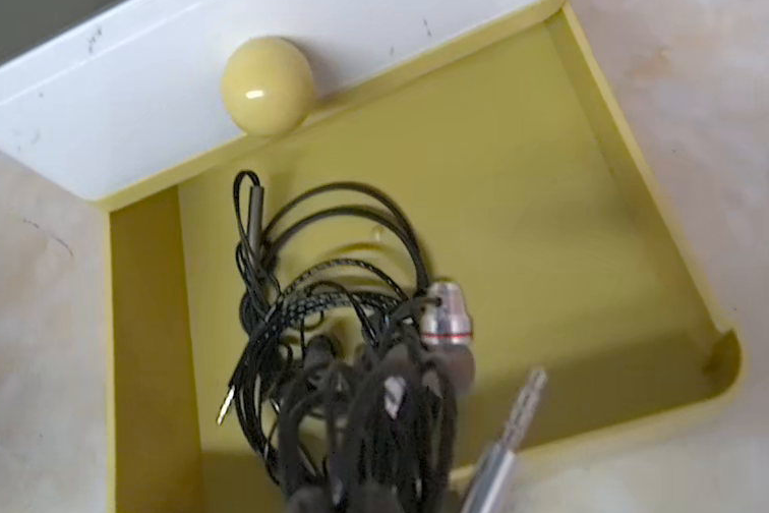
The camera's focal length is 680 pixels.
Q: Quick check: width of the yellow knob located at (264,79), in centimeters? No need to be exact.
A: 3 cm or so.
